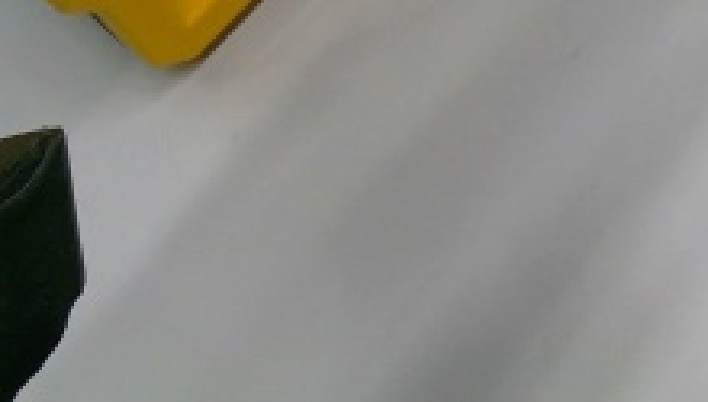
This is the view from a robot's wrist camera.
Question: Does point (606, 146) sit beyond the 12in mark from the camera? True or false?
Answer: false

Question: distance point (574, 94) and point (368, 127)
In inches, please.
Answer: Somewhere around 2.5in.

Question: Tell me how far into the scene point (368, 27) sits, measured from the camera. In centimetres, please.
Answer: 23.1cm or so.

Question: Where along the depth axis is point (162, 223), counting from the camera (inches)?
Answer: I'd estimate 8.7in.

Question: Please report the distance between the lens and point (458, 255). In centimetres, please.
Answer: Looks like 20.2cm.

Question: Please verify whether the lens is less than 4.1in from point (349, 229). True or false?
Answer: false

